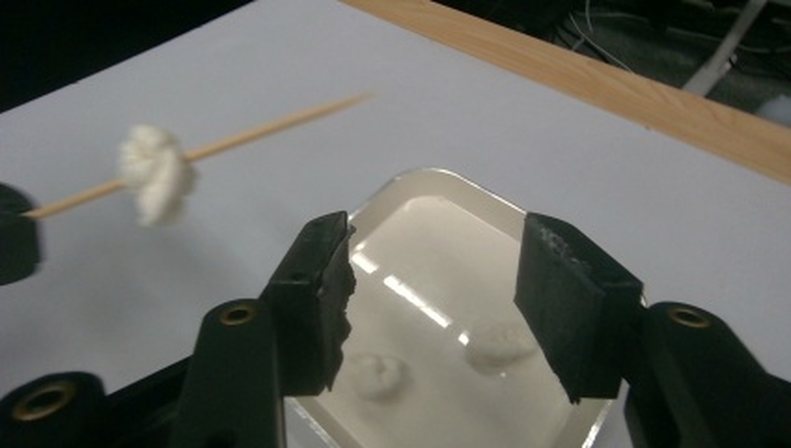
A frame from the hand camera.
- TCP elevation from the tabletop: 0.103 meters
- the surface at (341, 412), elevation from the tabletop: 0.000 meters
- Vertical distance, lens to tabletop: 0.196 meters
